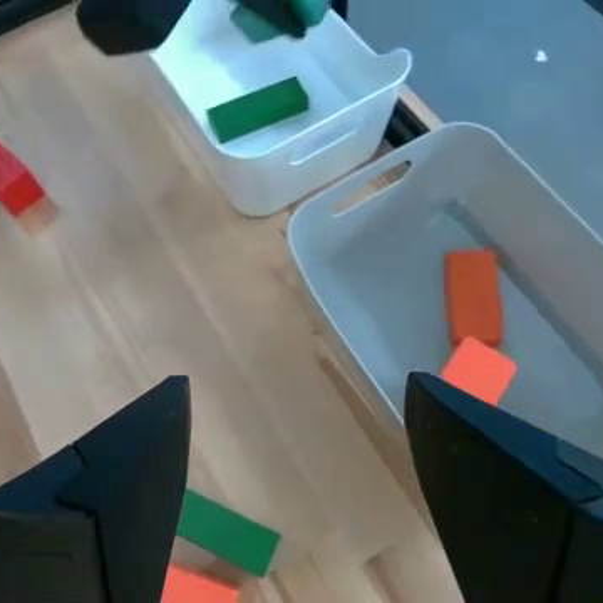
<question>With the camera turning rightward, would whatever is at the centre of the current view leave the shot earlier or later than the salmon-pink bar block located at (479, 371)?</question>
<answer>Earlier</answer>
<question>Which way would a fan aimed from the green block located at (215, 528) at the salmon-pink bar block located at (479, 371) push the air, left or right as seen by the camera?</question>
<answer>Right</answer>
